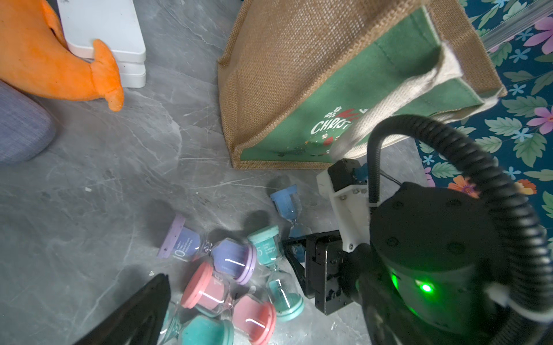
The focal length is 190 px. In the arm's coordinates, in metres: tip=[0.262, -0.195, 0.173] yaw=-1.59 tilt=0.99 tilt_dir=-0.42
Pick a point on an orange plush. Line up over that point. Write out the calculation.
Orange plush: at (41, 68)
Going straight down, the gripper lands at: (203, 273)
Offset right in the picture ~ -0.164 m
Offset up in the picture ~ 0.155 m
Picture right, in the arm's axes = (cos(yaw), sin(yaw)) = (cos(-1.59), sin(-1.59)) = (-0.019, -1.000)
Picture up, in the arm's axes = (-sin(yaw), cos(yaw)) = (1.000, -0.019)
Move = offset right * picture right + offset up * picture up = -0.164 * (-0.019, -1.000) + 0.155 * (1.000, -0.019) = (0.158, 0.161) m
New position = tip + move = (0.262, -0.195) + (0.158, 0.161) = (0.420, -0.034) m
Length of the move = sqrt(0.158**2 + 0.161**2) = 0.226 m
Already lined up (within 0.02 m)? 0.226 >= 0.02, so no
